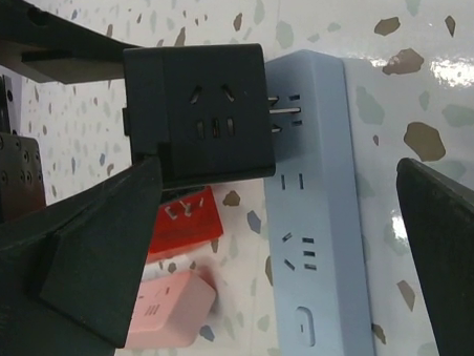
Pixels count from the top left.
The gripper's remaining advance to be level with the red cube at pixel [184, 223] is 4 cm.
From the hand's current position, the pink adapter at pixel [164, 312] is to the left.
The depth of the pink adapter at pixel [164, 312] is 27 cm.
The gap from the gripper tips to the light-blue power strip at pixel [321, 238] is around 6 cm.
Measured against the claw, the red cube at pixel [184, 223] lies left.
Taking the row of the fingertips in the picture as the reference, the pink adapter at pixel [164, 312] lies below it.
